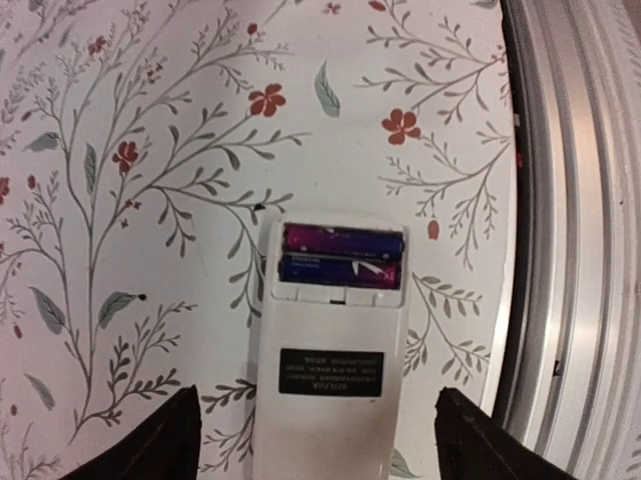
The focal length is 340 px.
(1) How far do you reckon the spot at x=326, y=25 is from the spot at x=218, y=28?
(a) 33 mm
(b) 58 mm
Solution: b
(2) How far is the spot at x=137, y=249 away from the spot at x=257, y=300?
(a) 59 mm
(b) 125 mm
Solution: a
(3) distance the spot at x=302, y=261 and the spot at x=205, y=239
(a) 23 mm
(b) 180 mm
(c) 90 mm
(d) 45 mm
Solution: d
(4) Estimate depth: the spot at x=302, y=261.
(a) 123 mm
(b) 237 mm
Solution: a
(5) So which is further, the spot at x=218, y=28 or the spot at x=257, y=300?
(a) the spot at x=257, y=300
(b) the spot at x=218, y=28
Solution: b
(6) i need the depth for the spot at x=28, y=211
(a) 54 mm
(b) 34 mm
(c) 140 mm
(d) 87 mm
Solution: c
